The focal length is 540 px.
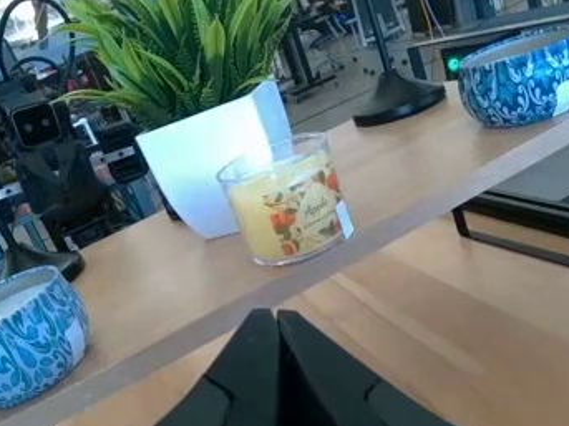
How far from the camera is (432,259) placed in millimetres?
501

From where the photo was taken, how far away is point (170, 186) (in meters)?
0.284

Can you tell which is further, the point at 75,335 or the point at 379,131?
the point at 379,131

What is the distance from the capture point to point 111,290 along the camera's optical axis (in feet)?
0.916

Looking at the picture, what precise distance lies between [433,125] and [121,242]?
218mm

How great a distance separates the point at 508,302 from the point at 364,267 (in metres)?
0.151

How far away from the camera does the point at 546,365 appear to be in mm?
338

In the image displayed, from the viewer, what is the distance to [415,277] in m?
0.483

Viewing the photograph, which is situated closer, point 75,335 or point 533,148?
point 75,335

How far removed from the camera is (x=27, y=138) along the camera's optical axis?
1.720 feet

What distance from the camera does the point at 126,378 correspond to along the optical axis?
206mm

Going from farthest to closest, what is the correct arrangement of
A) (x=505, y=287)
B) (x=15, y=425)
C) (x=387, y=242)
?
(x=505, y=287) > (x=387, y=242) > (x=15, y=425)

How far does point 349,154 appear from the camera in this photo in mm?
365

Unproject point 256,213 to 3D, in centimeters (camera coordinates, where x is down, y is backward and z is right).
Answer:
(0.0, -22.8, -1.2)

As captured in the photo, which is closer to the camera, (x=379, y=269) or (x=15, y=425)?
(x=15, y=425)

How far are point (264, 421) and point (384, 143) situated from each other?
311 mm

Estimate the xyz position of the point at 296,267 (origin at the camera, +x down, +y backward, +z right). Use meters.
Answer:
(0.023, -0.231, 0.004)

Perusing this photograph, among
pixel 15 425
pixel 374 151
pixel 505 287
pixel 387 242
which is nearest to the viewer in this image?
pixel 15 425

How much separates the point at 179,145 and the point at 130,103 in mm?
36

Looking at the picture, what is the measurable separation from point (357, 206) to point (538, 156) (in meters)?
0.090

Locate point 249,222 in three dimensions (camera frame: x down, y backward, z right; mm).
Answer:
(4, -235, -16)

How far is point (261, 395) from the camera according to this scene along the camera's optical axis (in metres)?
0.069
